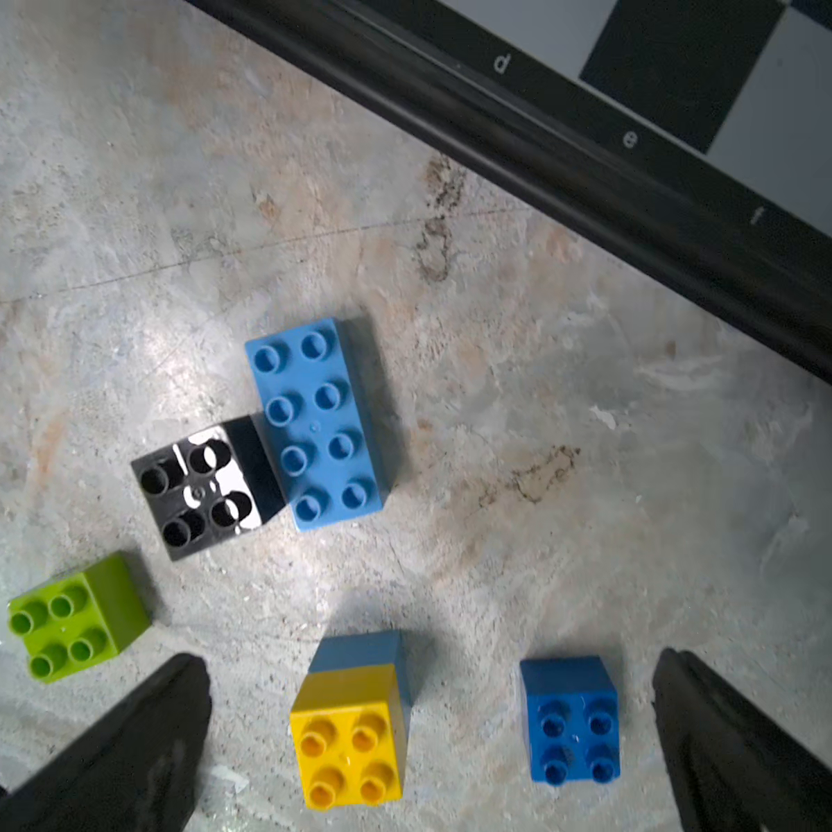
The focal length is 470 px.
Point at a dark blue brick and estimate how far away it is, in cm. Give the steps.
Pixel: (573, 720)
Edges: (527, 724), (618, 718)
Span in the image = sqrt((618 - 527)^2 + (724 - 718)^2) = 91 px
True span ≈ 3.1 cm
Distance = focal length * true span / span in the image = 470 * 3.1 / 91 = 16.0 cm
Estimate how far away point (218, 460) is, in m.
0.142
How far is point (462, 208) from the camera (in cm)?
16.4
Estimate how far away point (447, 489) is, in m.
0.177
